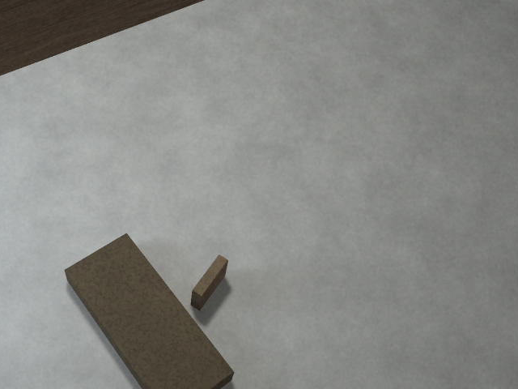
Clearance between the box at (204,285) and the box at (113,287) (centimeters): 1.8
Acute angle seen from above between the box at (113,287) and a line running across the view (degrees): 50
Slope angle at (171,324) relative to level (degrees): 0
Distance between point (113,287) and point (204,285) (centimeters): 11.6
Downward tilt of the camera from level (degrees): 56
